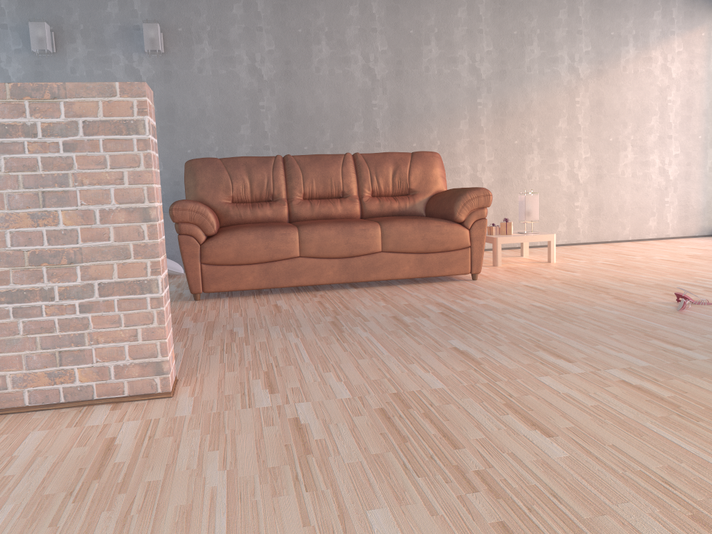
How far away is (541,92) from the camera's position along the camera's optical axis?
613 centimetres

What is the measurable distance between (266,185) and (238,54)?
61.9 inches

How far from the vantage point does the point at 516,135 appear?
6.13 m

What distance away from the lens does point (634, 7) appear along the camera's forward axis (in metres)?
6.22

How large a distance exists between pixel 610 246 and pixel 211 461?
5448mm

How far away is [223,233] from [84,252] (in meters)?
2.00

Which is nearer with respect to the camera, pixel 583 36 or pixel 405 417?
pixel 405 417

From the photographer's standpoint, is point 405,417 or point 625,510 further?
point 405,417

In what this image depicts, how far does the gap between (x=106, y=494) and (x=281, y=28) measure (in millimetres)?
4912

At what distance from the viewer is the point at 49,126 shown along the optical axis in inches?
76.8

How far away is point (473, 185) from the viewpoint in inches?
240

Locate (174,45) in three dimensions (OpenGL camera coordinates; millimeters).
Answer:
(-1585, 1938, -5396)

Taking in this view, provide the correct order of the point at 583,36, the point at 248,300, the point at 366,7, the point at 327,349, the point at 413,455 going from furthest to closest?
the point at 583,36 > the point at 366,7 > the point at 248,300 > the point at 327,349 > the point at 413,455

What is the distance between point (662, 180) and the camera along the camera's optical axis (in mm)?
6519

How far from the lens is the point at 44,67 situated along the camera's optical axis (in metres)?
5.21

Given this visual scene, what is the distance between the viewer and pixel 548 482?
1424mm

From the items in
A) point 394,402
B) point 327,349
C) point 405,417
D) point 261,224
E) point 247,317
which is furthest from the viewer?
point 261,224

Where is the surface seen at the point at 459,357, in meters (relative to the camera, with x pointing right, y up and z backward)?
(0.41, -0.36, -2.47)

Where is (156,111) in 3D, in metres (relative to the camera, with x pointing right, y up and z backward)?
(-1.76, 1.37, -5.43)

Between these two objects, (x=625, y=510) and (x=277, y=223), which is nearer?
(x=625, y=510)

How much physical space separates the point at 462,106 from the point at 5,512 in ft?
17.6

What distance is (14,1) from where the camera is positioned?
5.11 meters

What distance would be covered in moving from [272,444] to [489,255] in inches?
174
